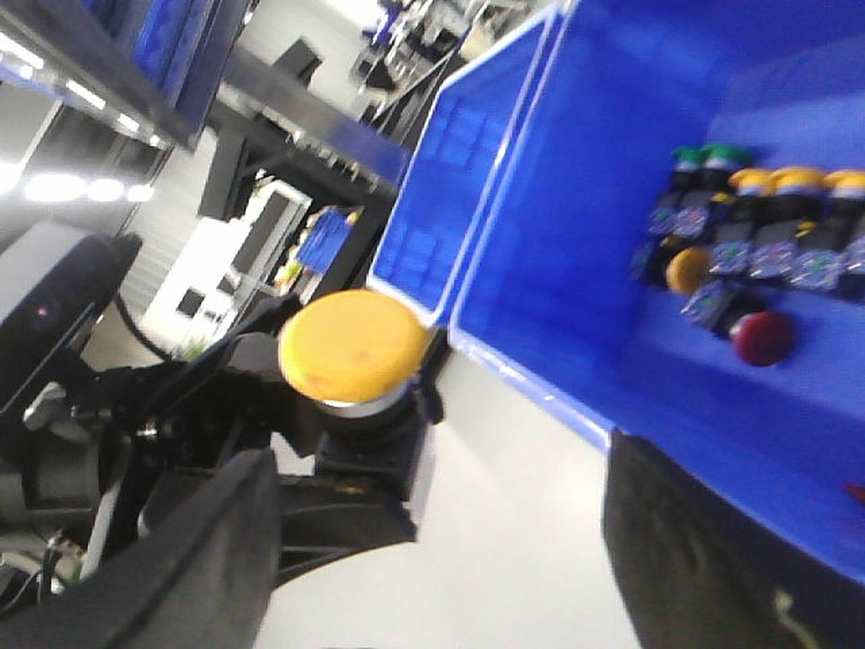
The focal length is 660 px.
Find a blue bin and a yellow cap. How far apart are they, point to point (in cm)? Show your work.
Blue bin: pixel (653, 77), depth: about 57.1 cm
Yellow cap: pixel (356, 344), depth: about 17.2 cm
Offset in the image plane: about 29.4 cm
Depth offset = 57.1 - 17.2 = 39.9 cm
Straight-line distance = sqrt(offset in the image plane^2 + depth offset^2) = sqrt(29.4^2 + 39.9^2) = 49.6 cm
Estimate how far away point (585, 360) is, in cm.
58.7
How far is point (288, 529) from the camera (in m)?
0.189
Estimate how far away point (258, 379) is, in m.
0.233
